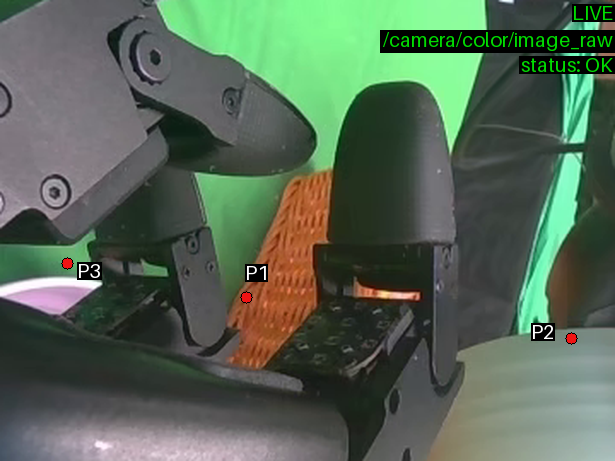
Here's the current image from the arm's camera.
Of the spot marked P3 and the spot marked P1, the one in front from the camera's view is the spot marked P3.
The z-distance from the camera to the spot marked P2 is 27 cm.
